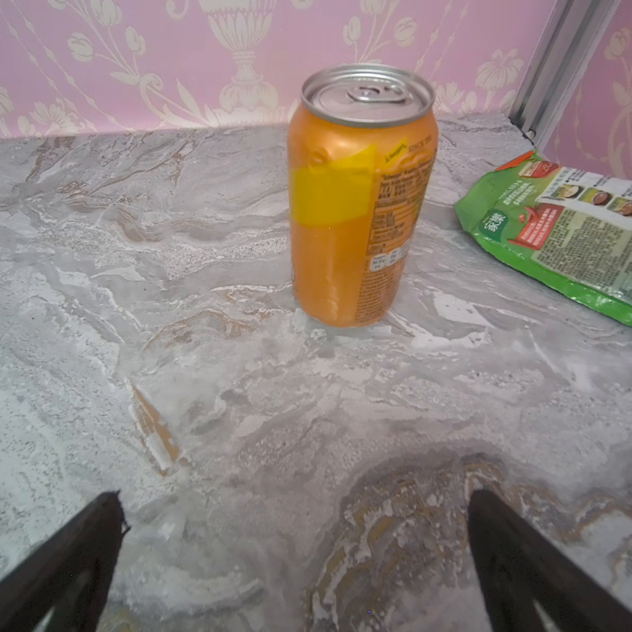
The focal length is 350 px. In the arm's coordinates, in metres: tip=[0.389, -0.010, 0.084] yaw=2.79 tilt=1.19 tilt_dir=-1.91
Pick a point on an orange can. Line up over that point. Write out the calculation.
Orange can: at (364, 124)
Where the gripper would land: (294, 561)
Offset right in the picture ~ 0.026 m
Offset up in the picture ~ 0.106 m
Picture right, in the arm's axes = (cos(yaw), sin(yaw)) = (cos(2.79), sin(2.79)) = (-0.939, 0.344)
Picture up, in the arm's axes = (-sin(yaw), cos(yaw)) = (-0.344, -0.939)
Move = offset right * picture right + offset up * picture up = 0.026 * (-0.939, 0.344) + 0.106 * (-0.344, -0.939) = (-0.061, -0.091) m
Goal = tip + move = (0.389, -0.010) + (-0.061, -0.091) = (0.328, -0.101) m
Length of the move = sqrt((-0.061)**2 + (-0.091)**2) = 0.110 m
Already lined up (within 0.02 m)? 0.110 >= 0.02, so no
